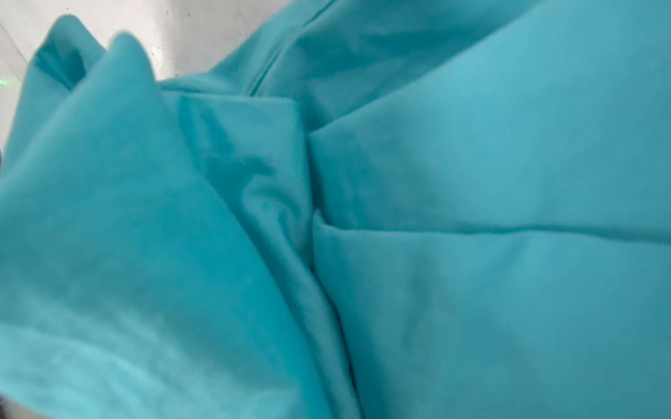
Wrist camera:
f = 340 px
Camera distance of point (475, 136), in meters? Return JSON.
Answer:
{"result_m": 0.074}
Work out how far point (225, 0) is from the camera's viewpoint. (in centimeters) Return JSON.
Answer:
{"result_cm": 10.9}
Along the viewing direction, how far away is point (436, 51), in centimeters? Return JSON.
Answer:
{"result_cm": 7.7}
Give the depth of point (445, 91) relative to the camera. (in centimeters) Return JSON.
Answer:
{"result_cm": 7.5}
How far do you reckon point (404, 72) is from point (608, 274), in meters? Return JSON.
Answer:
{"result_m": 0.052}
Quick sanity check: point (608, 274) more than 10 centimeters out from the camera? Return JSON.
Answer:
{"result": false}
